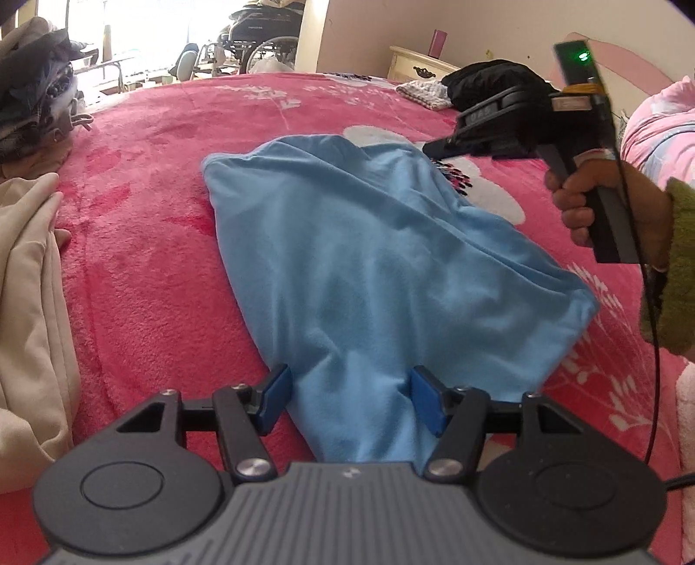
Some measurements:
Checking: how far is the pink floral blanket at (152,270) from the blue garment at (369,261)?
14.1 cm
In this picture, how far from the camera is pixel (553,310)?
18.8 cm
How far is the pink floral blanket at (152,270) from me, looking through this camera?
18.1 cm
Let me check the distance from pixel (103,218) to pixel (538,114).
34.6 cm
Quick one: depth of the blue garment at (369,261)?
19.5 cm
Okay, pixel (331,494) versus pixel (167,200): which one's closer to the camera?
pixel (331,494)
